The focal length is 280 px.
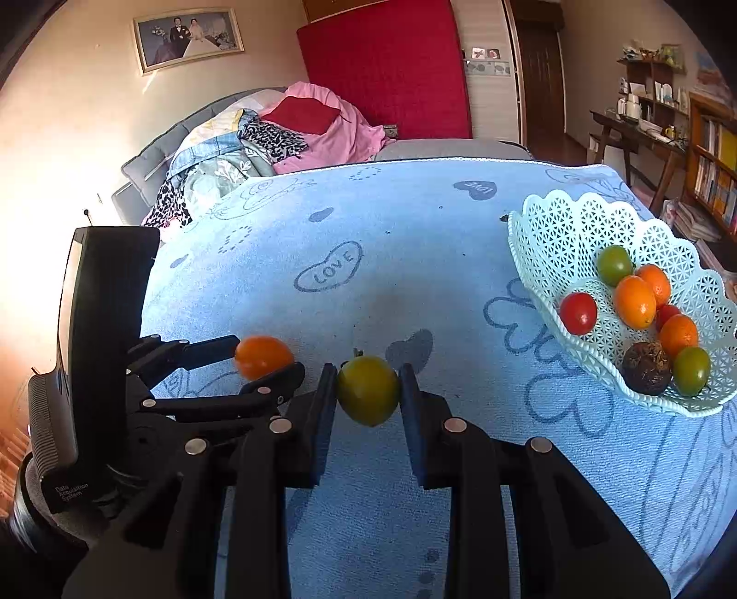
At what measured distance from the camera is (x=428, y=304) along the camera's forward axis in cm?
21.5

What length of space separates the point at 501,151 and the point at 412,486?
1.975 metres

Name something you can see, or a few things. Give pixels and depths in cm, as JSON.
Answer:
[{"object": "yellow-green tomato", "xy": [367, 390], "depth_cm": 10.9}, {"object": "pale lattice basket", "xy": [553, 217], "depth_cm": 19.5}]

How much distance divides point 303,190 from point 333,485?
0.431 meters

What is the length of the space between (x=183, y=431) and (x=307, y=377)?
0.349 ft

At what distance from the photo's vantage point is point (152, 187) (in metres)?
1.257

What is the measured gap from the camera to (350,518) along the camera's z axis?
0.117m

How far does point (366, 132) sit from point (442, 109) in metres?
1.172

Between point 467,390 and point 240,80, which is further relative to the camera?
point 240,80

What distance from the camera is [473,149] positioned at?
159.4 centimetres

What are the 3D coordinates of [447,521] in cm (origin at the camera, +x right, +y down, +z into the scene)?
(4.1, 10.9, 10.6)

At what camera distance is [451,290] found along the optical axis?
221 mm

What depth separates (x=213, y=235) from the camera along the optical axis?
0.404 metres

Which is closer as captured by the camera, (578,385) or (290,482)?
(290,482)

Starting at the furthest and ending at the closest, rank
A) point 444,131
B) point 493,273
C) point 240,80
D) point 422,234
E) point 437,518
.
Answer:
point 444,131 > point 240,80 > point 422,234 > point 493,273 > point 437,518

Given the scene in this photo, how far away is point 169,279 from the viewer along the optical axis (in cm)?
33.5

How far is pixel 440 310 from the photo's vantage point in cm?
20.9

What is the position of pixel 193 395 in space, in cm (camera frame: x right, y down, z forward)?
(-14.1, 7.6, 19.2)
